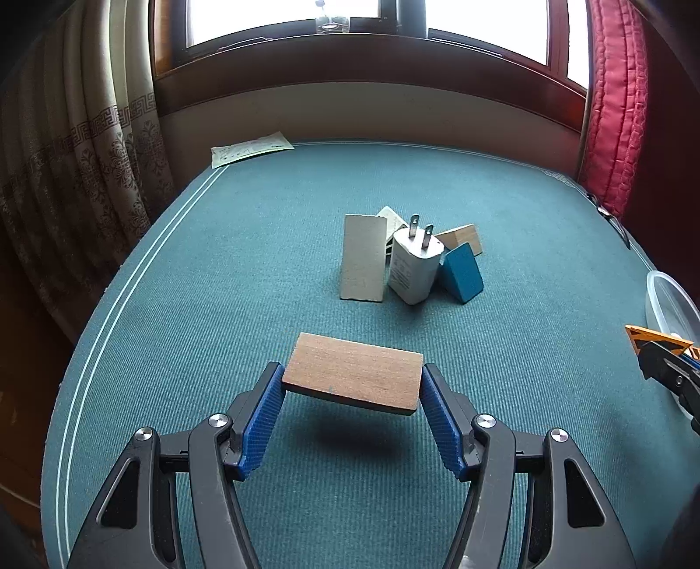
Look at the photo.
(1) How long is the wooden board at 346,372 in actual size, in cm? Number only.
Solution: 5.8
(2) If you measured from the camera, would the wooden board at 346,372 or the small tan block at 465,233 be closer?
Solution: wooden board
